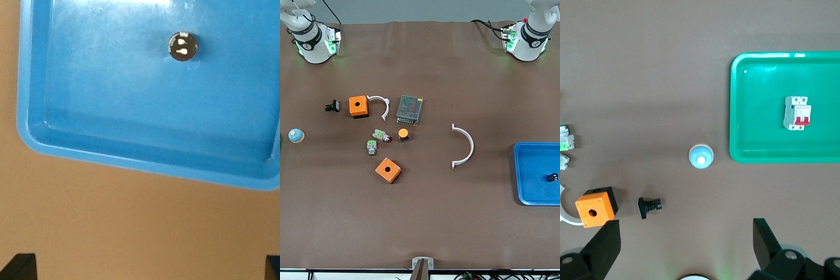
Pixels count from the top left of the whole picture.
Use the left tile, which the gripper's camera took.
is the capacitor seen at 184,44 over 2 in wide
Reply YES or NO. NO.
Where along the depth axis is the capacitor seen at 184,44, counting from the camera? Around 0.402 m.
